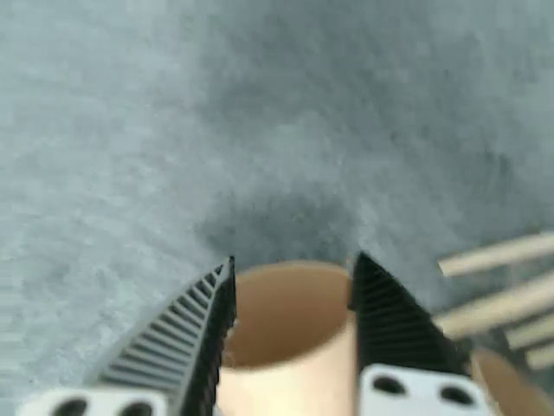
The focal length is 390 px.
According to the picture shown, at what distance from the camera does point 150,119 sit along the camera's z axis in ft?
0.667

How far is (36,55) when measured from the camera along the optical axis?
208 millimetres

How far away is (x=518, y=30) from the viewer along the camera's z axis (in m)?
0.162

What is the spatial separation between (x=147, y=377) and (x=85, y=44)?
7.30 inches

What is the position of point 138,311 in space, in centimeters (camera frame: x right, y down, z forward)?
(-7.8, 5.9, 22.5)

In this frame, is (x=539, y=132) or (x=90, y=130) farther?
(x=90, y=130)

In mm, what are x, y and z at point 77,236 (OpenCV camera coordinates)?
(-112, 16, 221)

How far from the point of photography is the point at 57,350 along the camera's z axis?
236 millimetres

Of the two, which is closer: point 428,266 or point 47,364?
point 428,266

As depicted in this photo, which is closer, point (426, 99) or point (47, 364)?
point (426, 99)

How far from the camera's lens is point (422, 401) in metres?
0.067

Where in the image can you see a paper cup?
[291,324]

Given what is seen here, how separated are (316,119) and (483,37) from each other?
7.6 cm

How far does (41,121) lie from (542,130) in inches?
9.66

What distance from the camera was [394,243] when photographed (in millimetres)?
184

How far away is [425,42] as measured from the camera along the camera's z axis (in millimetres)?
167

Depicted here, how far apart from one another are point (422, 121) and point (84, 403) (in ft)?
0.524

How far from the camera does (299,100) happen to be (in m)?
0.180
